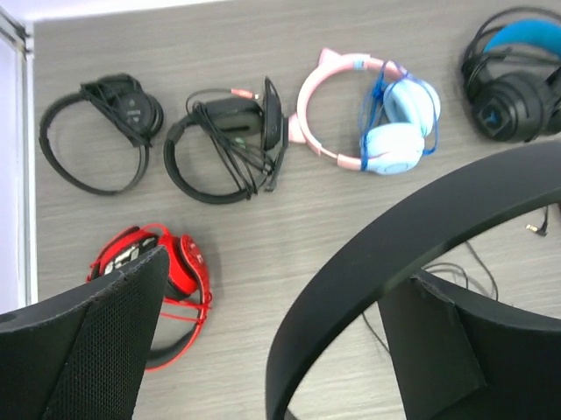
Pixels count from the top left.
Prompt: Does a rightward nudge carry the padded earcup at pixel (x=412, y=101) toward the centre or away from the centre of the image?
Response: away from the centre

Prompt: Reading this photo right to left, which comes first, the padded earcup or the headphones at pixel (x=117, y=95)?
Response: the padded earcup

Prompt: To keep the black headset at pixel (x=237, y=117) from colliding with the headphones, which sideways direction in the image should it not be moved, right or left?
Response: left

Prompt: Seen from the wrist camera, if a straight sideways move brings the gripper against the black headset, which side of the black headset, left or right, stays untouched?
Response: left

